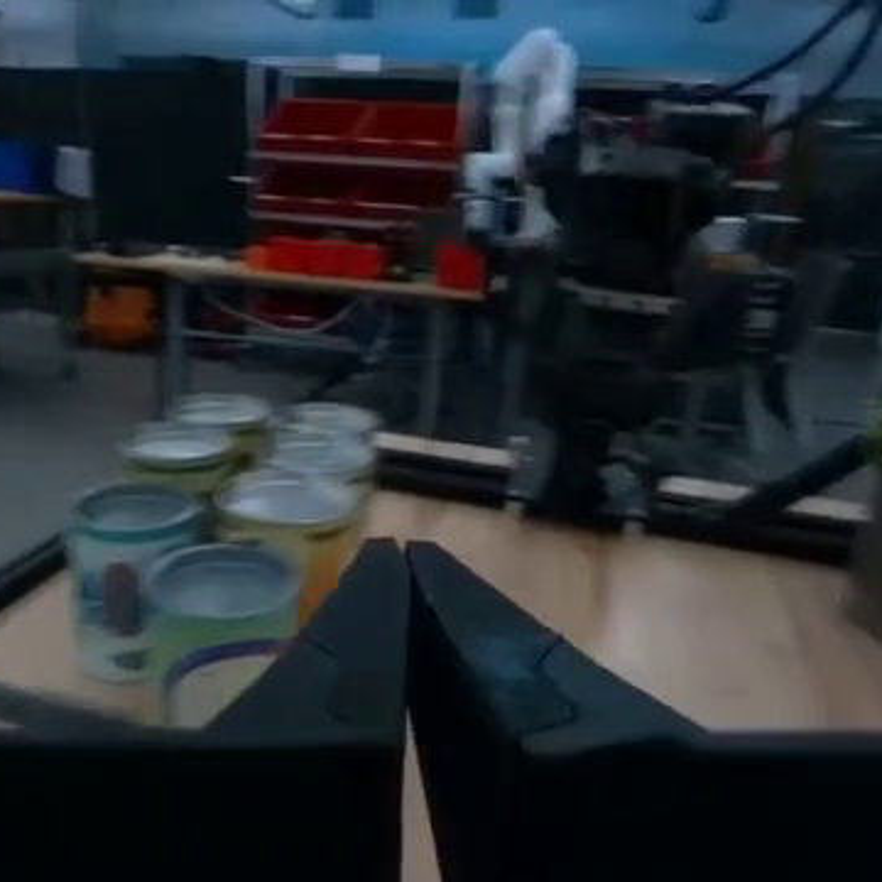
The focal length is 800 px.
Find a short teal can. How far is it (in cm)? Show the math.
Position in the image: (138, 518)
Edge pixels: (80, 666), (152, 486)
Size in pixels = √((152 - 80)² + (666 - 486)²) = 194 px
True size ≈ 9.8 cm
Distance = focal length · true size / size in pixels = 800 · 9.8 / 194 = 40.4 cm
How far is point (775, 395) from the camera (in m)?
2.956
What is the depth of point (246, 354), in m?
3.950
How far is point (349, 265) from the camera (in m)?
3.174
